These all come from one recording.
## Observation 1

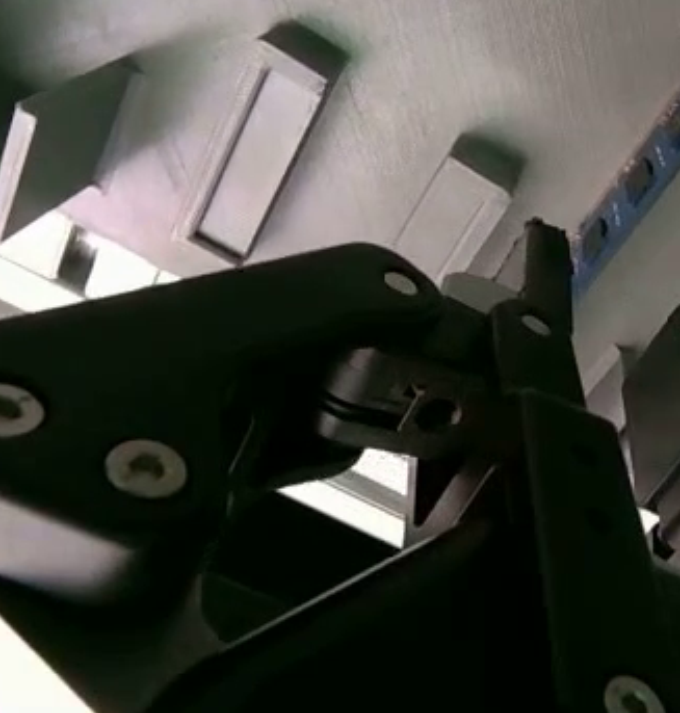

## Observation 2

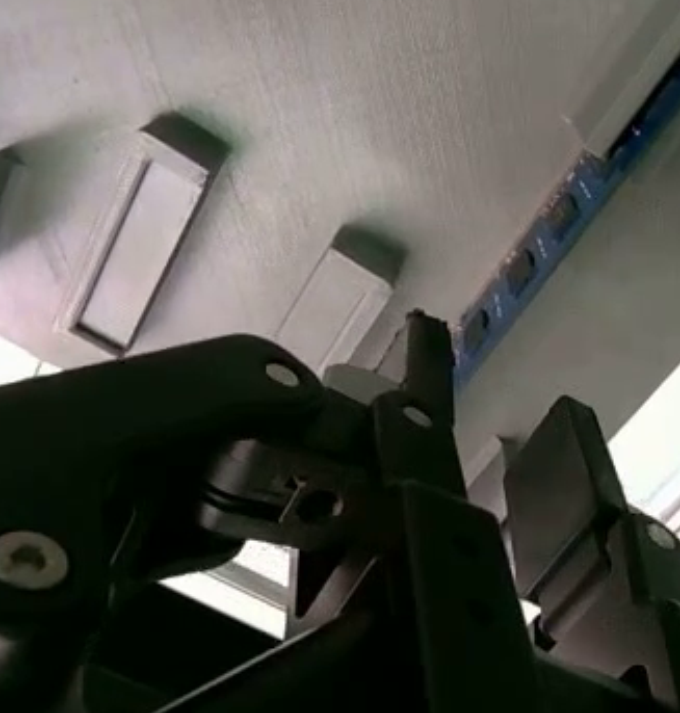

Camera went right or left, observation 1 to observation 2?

right

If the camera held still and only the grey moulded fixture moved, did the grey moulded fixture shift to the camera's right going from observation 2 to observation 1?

yes

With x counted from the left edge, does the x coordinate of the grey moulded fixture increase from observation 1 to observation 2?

no

